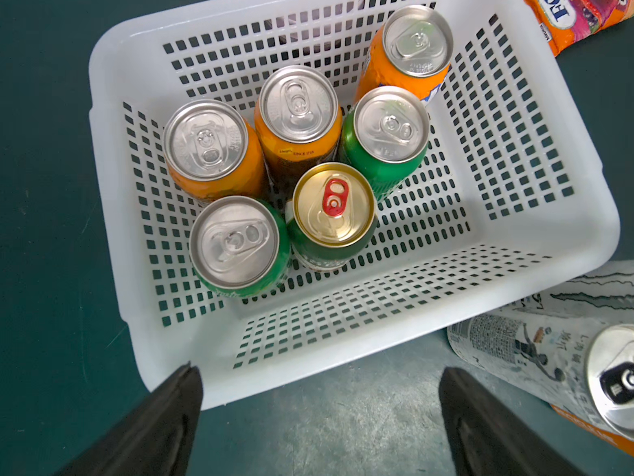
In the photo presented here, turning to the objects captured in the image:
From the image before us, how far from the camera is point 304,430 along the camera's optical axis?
26.8 centimetres

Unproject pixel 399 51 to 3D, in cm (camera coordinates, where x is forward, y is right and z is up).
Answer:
(19.3, 6.0, 12.6)

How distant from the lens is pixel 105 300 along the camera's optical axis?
0.28 metres

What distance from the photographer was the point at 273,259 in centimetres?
16.9

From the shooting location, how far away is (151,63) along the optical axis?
0.726 ft

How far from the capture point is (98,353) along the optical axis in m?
0.27

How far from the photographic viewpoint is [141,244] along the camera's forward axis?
7.38 inches

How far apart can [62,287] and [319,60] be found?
330 millimetres

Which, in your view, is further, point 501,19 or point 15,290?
point 15,290

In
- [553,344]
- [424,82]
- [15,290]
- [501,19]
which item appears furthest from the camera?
[15,290]

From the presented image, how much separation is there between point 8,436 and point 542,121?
1.741 feet

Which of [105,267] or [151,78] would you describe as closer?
[151,78]

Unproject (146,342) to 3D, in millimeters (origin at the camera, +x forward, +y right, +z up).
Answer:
(174, -106, -60)

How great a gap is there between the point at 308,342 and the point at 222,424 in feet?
0.48

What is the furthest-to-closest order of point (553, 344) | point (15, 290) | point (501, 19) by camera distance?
point (15, 290), point (501, 19), point (553, 344)

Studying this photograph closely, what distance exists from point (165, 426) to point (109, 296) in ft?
0.83

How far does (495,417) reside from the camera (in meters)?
0.07

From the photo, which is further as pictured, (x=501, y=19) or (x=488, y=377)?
(x=488, y=377)

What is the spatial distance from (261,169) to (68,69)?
0.959ft

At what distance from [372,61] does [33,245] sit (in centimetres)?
36.1

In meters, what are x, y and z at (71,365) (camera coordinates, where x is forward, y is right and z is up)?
(0.267, -0.232, -0.113)

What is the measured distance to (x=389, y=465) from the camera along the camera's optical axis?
0.874 ft

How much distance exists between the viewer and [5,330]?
0.27 meters
